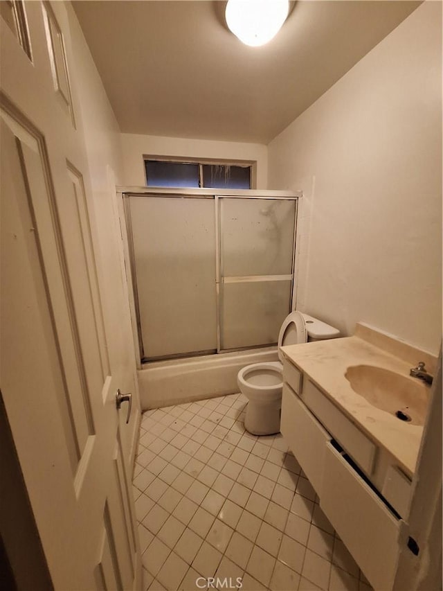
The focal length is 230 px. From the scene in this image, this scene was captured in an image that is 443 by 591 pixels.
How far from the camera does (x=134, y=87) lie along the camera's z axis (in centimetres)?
146

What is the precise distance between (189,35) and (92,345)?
1502 millimetres

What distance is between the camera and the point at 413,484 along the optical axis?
41 cm

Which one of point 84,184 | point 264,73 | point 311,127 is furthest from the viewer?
point 311,127

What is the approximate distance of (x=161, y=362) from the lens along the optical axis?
6.59 feet

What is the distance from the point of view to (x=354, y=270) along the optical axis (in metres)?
1.43

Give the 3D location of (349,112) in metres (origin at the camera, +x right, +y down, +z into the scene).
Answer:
(0.77, -1.10, 1.37)

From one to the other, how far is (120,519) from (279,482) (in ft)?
3.27

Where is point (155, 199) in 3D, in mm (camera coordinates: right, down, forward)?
(-511, -738, 1754)

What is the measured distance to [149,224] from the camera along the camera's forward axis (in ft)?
5.86

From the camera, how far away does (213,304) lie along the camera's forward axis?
205cm

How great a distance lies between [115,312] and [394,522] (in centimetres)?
144

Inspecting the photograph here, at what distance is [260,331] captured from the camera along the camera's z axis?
2203mm

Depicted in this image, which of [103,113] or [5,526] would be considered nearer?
[5,526]

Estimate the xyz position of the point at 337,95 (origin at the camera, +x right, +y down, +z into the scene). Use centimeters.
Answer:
(74, -127, 144)

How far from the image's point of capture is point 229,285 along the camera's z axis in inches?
80.7

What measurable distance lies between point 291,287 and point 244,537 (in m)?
1.73

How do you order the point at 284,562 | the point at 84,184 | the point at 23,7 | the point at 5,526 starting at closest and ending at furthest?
the point at 5,526 < the point at 23,7 < the point at 84,184 < the point at 284,562

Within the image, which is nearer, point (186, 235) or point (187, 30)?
point (187, 30)

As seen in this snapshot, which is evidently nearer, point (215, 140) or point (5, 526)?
point (5, 526)

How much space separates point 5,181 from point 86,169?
475 millimetres

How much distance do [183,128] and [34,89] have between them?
6.40 feet

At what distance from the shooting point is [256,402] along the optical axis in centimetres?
160
